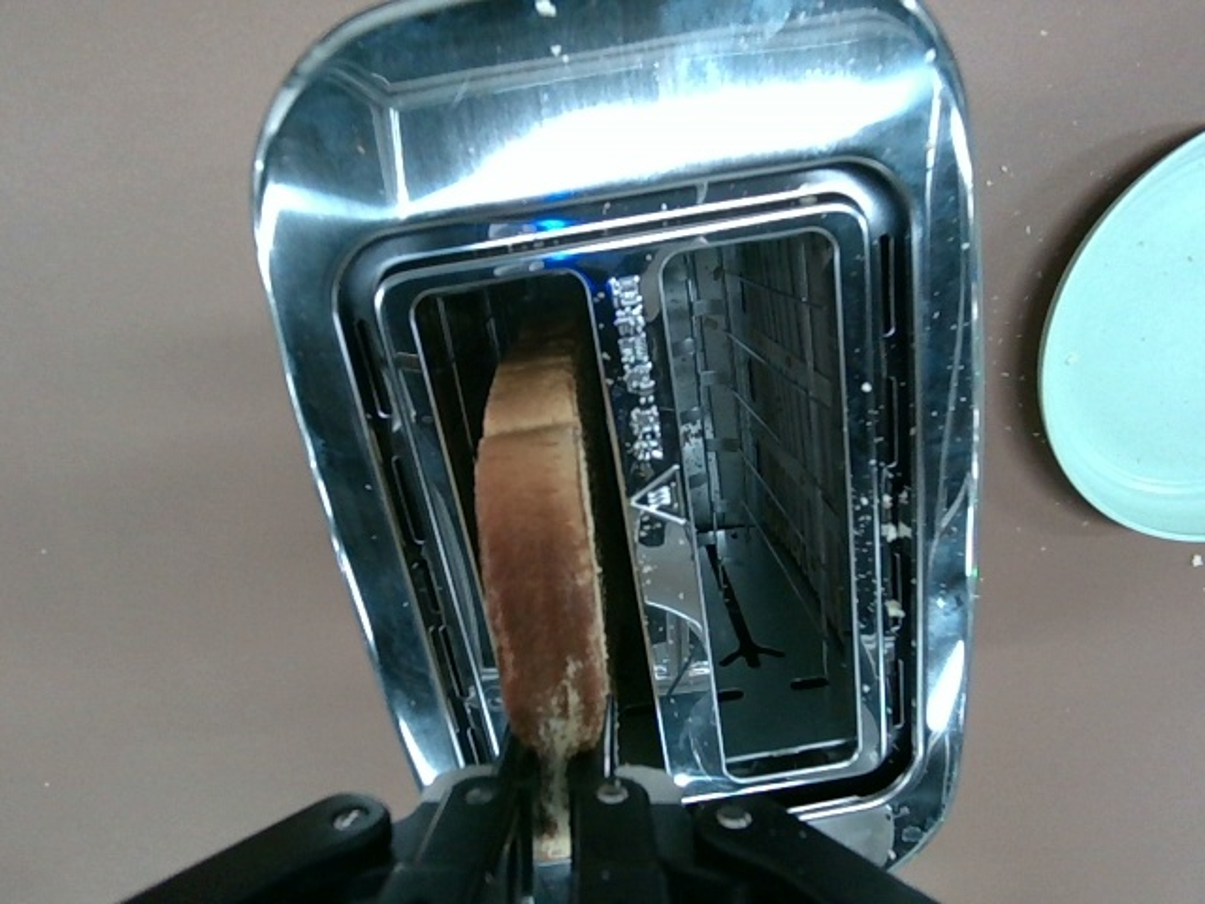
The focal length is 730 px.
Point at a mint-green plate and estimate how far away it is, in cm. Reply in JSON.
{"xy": [1140, 360], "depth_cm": 34.6}
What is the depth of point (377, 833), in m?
0.109
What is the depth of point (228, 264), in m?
0.318
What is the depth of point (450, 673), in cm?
17.6
